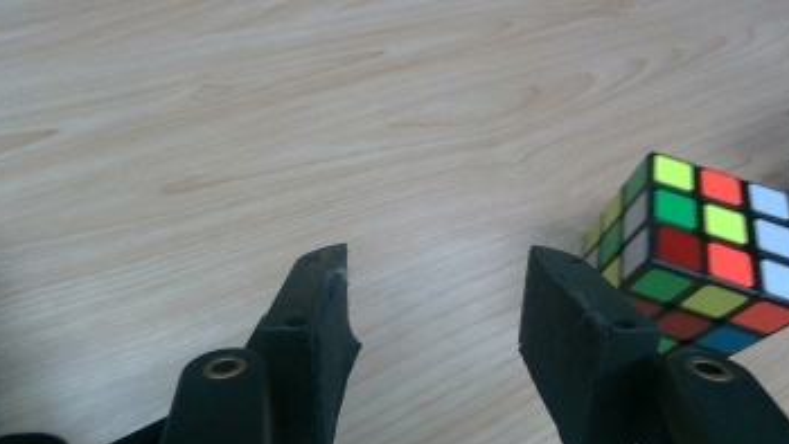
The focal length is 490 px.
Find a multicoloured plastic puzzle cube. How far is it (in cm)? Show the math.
Location: (693, 246)
Endpoints: (639, 169), (773, 333)
Size in pixels = √((773 - 639)² + (333 - 169)²) = 212 px
Actual size ≈ 7.4 cm
Depth = focal length × actual size / size in pixels = 490 × 7.4 / 212 = 17.1 cm
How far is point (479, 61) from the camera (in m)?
0.298
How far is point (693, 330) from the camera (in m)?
0.179
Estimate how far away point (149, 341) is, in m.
0.181
